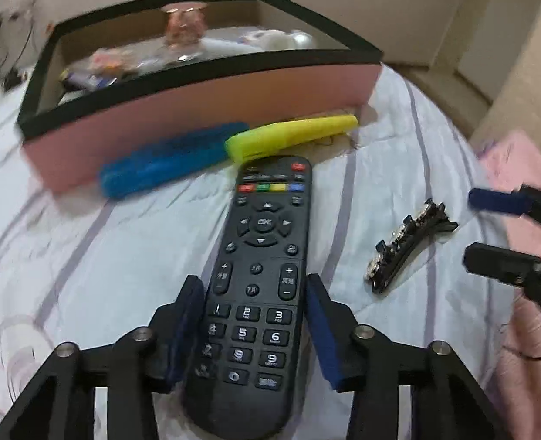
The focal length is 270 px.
So how far is the surface at (62, 140) from the black remote at (257, 297)?
Options: 6.5 cm | 26.6 cm | 13.2 cm | 3.2 cm
Answer: 13.2 cm
Between the surface at (429, 335) and the surface at (340, 77), what's closest to the camera?
Options: the surface at (340, 77) | the surface at (429, 335)
Answer: the surface at (429, 335)
In this image, is the black remote at (257, 297) over 30 cm away from the camera?
Options: Yes | No
Answer: No
Estimate the distance between the camera and the surface at (62, 140).
Options: 4.6 cm | 10.9 cm | 7.1 cm
Answer: 10.9 cm
How far back from the surface at (190, 419) is the surface at (110, 145) along the optical axis?
Options: 7.9 cm | 23.8 cm | 13.7 cm | 4.6 cm
Answer: 4.6 cm
How much is the distance from the surface at (221, 414) to the surface at (39, 332)?
Options: 9.8 cm | 20.1 cm
Answer: 9.8 cm
Using depth, how far is the surface at (429, 335) from the surface at (110, 145)?
Options: 13.4 cm | 21.2 cm
Answer: 21.2 cm
Depth of the surface at (221, 414) from the viewer?
Options: 13.5 cm | 8.3 cm
Answer: 8.3 cm
